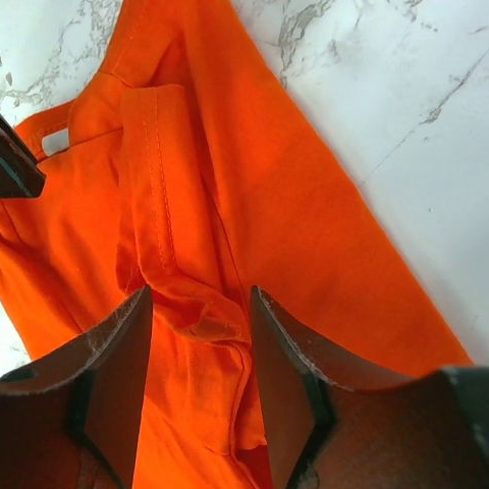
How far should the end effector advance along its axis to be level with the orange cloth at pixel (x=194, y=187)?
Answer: 5.7 cm
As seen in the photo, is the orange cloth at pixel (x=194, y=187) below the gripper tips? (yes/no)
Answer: no
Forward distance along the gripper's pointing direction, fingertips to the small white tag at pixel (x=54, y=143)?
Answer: 10.6 cm
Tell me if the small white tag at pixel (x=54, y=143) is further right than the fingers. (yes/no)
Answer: no
